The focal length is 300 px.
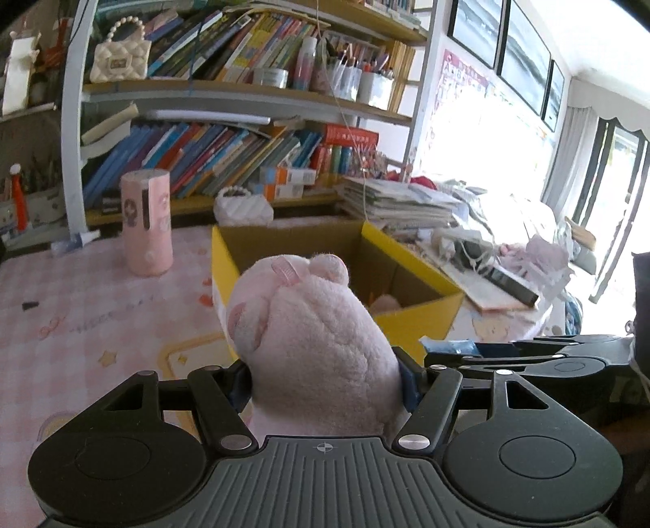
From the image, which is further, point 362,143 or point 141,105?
point 362,143

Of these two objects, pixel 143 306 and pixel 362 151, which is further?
pixel 362 151

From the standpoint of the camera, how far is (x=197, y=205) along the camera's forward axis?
0.644m

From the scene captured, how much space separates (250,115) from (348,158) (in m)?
0.331

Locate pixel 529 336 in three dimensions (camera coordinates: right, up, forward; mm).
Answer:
(405, -112, 504)

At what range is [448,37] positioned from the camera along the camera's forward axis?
1.032 m

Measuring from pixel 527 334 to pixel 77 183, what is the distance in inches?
36.62

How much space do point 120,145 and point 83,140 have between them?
3.77 inches

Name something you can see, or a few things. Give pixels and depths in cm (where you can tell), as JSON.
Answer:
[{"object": "shelves", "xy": [244, 97], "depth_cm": 62.3}, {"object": "window", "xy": [609, 194]}]

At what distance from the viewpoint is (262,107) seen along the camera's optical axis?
0.726 m

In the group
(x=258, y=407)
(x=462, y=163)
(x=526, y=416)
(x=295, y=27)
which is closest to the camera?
(x=526, y=416)

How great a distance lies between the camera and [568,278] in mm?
780

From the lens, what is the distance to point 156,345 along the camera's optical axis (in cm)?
31.9

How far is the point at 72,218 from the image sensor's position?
446 mm

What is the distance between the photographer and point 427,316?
297 mm

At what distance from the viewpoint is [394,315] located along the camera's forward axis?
26.4 centimetres

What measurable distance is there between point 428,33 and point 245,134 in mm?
662

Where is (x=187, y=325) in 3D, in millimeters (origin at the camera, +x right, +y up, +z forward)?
(-181, -58, 362)
